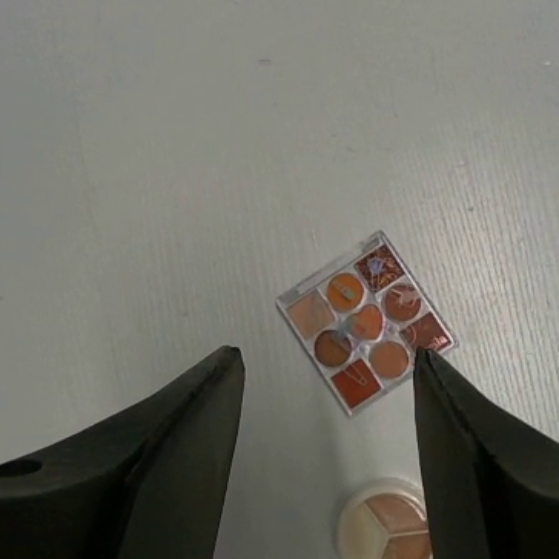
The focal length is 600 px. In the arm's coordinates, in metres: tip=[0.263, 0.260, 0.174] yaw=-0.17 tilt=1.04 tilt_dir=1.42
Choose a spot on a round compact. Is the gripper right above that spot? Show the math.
Round compact: at (384, 533)
Spot straight below the gripper: (351, 377)
Error right in the image ≈ 0.017 m
Error up in the image ≈ -0.073 m
Image right, in the arm's axes = (cos(yaw), sin(yaw)) = (cos(-0.17), sin(-0.17)) = (0.986, -0.169)
Image up, in the arm's axes = (-sin(yaw), cos(yaw)) = (0.169, 0.986)
Move = error right × image right + error up × image up = 0.017 × (0.986, -0.169) + (-0.073) × (0.169, 0.986) = (0.004, -0.075) m
New position = tip + move = (0.263, 0.260) + (0.004, -0.075) = (0.267, 0.185) m
Length of the move = √(0.004² + (-0.075)²) = 0.075 m
Lined up (within 0.02 m)? 0.075 ≥ 0.02, so no
